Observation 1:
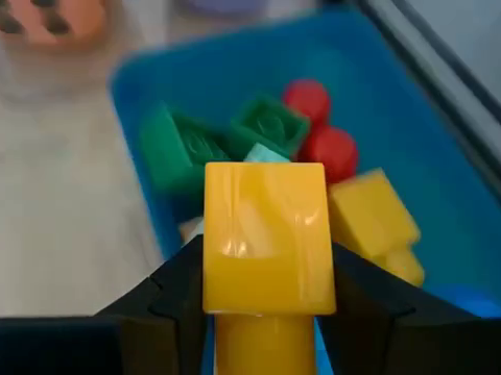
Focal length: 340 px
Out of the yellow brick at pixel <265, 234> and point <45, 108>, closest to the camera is the yellow brick at pixel <265, 234>.
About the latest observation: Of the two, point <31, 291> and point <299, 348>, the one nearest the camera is point <299, 348>.
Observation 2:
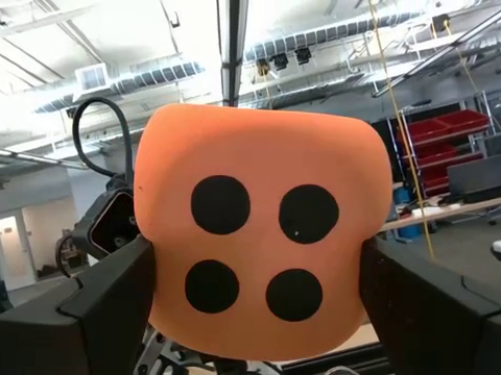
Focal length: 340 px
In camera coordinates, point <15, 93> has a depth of 338.5 cm.
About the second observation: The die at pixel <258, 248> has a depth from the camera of 10.0 cm.
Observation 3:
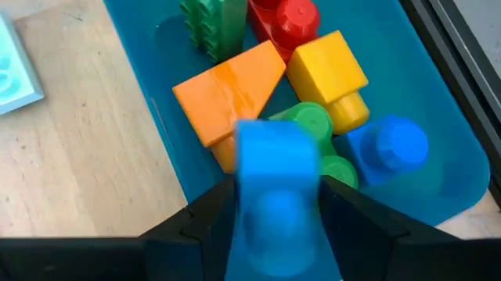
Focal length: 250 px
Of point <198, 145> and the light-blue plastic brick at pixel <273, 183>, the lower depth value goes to the light-blue plastic brick at pixel <273, 183>.
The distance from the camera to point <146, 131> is 16.4 cm.
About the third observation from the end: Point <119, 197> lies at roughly 18.6 cm from the camera.
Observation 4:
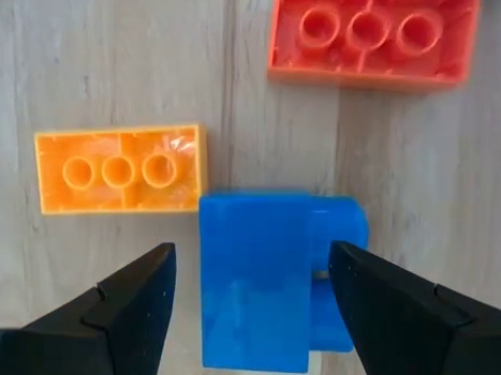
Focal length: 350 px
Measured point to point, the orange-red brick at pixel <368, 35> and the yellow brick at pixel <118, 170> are 10.0 cm apart.
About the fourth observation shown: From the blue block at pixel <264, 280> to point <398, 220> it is 6.6 cm.
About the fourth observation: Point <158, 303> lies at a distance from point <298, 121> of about 9.3 cm.
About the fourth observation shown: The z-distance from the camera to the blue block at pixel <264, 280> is 12.0 cm.
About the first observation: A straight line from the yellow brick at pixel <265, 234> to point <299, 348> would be 2.8 cm long.
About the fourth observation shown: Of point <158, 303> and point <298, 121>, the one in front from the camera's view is point <158, 303>.
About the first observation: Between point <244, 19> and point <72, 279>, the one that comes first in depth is point <72, 279>.
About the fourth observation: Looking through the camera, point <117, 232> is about 15.6 cm away.
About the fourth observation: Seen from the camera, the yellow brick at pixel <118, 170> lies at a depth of 13.0 cm.
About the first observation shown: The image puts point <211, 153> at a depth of 14.9 cm.
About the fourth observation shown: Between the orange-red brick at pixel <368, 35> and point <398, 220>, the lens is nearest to the orange-red brick at pixel <368, 35>.
